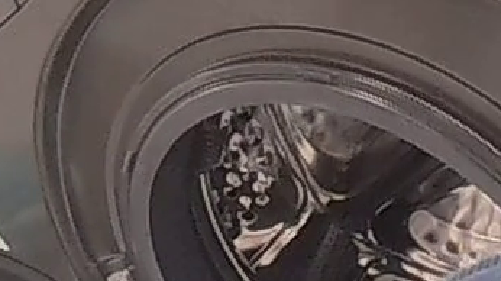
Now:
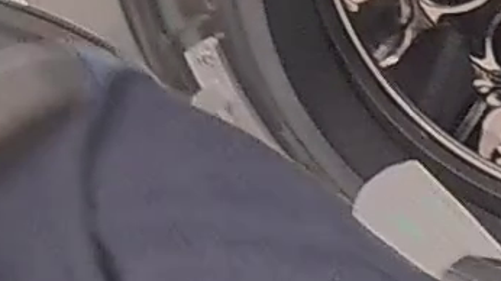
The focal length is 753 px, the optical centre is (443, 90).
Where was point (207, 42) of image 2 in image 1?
[121, 273]
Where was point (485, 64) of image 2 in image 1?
[367, 241]
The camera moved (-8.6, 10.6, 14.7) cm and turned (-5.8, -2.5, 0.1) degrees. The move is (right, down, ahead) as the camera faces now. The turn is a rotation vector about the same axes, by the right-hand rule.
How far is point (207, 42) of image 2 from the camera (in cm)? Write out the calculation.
Match in image 1: (121, 273)
Lens distortion: too large to triangulate
Depth by eye ≈ 38.6 cm
